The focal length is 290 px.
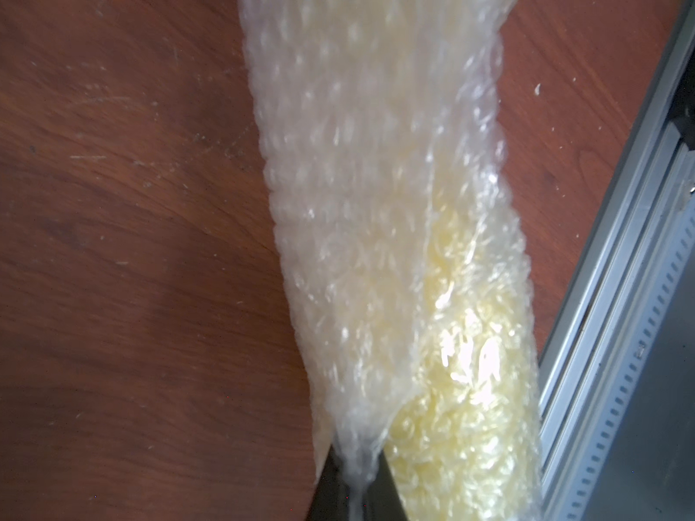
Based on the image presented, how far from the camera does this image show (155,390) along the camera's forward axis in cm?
12.6

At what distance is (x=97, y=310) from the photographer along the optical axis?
0.12m

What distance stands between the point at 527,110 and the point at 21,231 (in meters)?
0.25

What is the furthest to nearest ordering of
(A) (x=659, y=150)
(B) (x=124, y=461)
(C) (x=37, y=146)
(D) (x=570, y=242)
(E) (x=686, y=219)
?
(E) (x=686, y=219)
(A) (x=659, y=150)
(D) (x=570, y=242)
(B) (x=124, y=461)
(C) (x=37, y=146)

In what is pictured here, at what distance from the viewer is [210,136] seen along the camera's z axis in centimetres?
12.1

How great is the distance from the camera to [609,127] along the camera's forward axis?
212mm

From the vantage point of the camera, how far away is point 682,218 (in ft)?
0.84

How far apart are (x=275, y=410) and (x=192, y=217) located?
0.307 feet

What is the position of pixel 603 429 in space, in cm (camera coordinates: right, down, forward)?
(23.5, 14.5, 25.5)

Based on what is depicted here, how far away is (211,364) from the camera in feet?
0.43

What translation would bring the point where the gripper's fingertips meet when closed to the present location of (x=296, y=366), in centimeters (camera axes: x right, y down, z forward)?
(-2.9, -0.2, 5.2)

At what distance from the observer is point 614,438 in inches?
10.39

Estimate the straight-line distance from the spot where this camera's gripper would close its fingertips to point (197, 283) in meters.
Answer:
0.09

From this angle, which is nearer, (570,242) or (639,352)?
(570,242)

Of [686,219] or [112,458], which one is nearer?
[112,458]

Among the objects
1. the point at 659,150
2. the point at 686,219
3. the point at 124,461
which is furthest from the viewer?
the point at 686,219

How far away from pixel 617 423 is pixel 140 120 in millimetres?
412

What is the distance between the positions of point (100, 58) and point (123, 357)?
0.10 metres

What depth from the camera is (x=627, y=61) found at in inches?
8.24

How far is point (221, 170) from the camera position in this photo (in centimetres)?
12.4

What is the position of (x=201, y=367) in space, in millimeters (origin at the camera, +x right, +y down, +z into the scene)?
(-64, 44, 131)

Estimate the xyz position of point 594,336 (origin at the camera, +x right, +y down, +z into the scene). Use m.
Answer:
(0.212, 0.061, 0.240)

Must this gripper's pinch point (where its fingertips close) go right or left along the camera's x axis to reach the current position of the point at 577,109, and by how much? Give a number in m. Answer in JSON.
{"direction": "right", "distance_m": 0.155}

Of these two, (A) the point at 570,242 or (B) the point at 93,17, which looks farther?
(A) the point at 570,242

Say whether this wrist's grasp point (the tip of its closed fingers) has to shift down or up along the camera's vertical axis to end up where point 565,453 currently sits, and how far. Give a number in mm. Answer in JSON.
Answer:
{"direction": "down", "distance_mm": 105}

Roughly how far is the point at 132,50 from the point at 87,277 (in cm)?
7.9

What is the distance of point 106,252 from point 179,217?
0.092 feet
